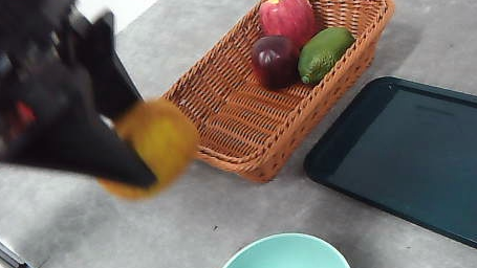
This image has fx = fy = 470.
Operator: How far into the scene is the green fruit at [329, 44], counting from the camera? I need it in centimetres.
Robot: 53.5 centimetres or so.
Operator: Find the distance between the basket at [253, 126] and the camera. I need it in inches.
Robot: It's 22.3 inches away.
